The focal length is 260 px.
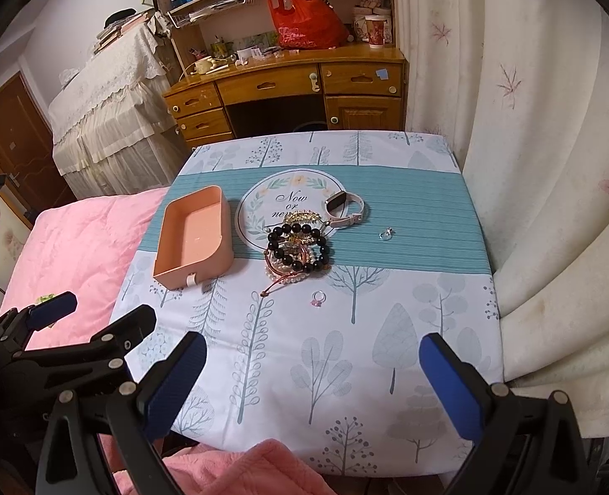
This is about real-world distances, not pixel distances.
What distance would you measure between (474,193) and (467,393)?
0.44 meters

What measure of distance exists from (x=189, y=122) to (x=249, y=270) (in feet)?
3.97

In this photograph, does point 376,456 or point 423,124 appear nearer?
point 376,456

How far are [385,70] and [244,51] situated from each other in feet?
2.43

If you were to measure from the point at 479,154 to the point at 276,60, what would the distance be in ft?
3.21

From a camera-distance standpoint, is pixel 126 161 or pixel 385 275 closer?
pixel 385 275

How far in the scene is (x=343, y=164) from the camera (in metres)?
0.50

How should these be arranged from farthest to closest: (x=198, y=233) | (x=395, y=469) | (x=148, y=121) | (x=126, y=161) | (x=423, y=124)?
(x=126, y=161)
(x=148, y=121)
(x=423, y=124)
(x=198, y=233)
(x=395, y=469)

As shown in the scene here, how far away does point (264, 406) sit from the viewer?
274 millimetres

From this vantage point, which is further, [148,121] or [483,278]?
[148,121]

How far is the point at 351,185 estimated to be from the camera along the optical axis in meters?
0.46

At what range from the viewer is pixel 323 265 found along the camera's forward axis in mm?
365

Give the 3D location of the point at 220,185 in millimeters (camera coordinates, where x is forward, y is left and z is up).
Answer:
(531, 184, 137)

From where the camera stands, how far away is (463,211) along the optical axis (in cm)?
38.5

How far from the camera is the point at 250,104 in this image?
1255 millimetres

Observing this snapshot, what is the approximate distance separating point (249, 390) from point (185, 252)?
27.2 cm

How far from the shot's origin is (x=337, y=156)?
0.52 metres

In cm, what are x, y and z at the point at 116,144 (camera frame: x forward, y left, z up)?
(120.6, 119.7, 66.8)

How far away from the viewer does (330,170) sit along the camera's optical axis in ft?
1.61

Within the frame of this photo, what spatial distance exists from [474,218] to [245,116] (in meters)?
1.28

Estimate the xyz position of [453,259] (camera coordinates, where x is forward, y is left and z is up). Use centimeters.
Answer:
(34.0, -22.4, -1.6)

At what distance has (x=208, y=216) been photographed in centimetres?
47.7

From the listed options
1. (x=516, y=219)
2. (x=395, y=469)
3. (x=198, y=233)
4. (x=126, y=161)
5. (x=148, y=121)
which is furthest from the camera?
(x=126, y=161)
